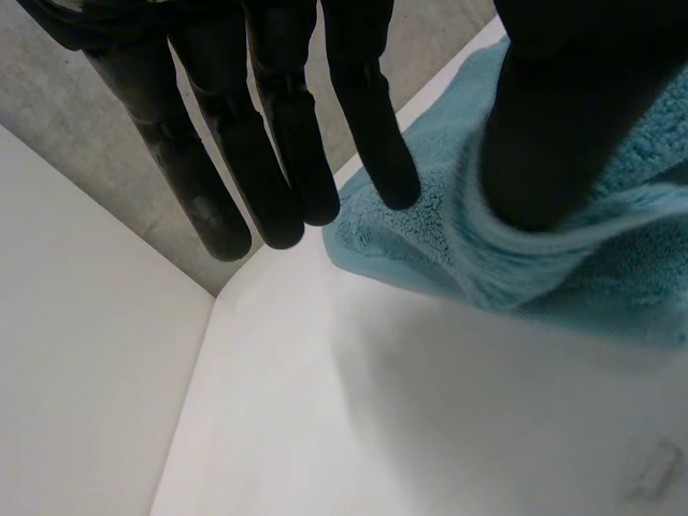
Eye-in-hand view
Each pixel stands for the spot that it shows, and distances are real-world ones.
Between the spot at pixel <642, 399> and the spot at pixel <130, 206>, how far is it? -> around 0.637m
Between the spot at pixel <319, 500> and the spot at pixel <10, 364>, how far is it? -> around 0.264m
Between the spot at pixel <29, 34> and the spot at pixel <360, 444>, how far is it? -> around 0.635m
